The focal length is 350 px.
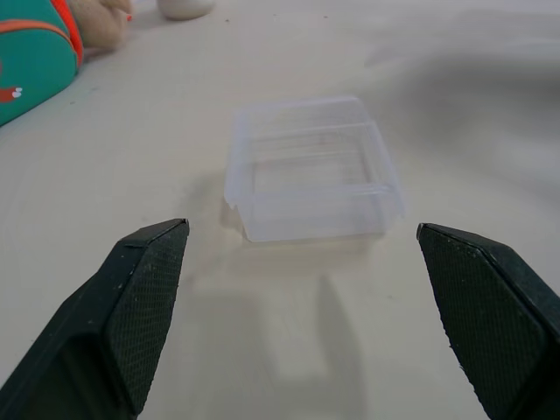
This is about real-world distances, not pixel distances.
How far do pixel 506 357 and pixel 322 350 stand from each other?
0.13 metres

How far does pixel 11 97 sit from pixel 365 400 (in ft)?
1.39

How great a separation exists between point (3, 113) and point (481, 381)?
453 mm

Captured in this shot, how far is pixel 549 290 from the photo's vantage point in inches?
2.50

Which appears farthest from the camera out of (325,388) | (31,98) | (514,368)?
(31,98)

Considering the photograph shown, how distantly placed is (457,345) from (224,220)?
0.18m

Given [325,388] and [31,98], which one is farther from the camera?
[31,98]

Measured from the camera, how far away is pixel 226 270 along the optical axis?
0.22 m

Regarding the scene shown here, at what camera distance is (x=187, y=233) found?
106mm

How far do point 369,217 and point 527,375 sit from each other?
175 mm

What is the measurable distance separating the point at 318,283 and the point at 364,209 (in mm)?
62

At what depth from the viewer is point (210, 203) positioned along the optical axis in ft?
0.83

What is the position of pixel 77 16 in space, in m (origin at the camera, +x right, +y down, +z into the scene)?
(-0.240, -0.232, 0.403)

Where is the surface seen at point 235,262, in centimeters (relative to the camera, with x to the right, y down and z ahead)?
(-2.9, 3.4, 22.5)

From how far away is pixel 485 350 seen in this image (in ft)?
0.23

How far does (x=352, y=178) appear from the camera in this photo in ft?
0.84

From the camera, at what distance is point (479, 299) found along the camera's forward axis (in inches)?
2.86

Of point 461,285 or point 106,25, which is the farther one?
point 106,25

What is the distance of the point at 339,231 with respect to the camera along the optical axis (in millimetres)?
232

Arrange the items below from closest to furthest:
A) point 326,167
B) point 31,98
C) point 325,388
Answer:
point 325,388
point 326,167
point 31,98

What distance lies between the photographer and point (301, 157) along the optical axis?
0.889 ft

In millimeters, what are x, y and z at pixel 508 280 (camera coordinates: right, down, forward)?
(45, 14, 66)

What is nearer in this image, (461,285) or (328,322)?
(461,285)
